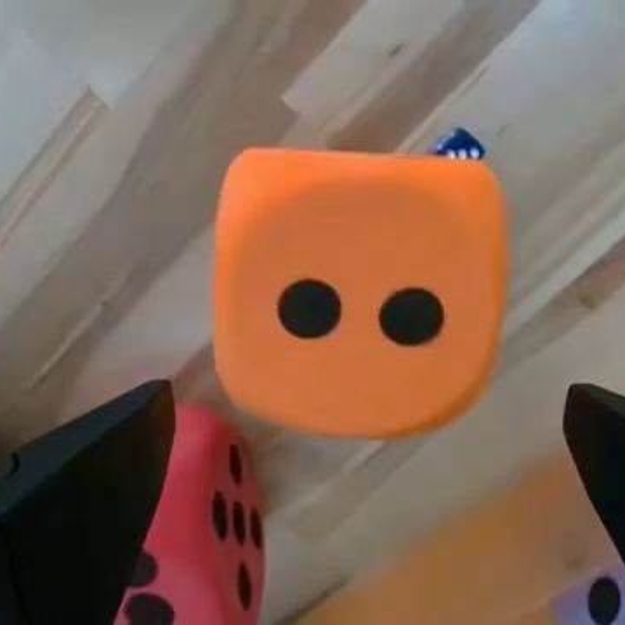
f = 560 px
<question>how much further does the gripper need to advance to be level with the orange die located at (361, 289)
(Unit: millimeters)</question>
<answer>48 millimeters</answer>
